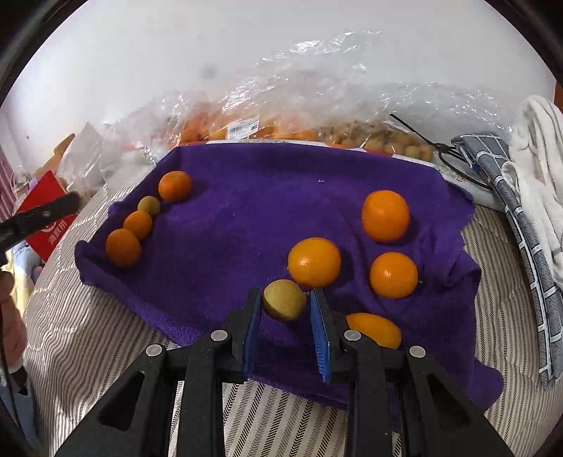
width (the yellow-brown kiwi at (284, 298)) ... 1.0 in
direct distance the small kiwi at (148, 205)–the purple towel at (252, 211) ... 4.8 in
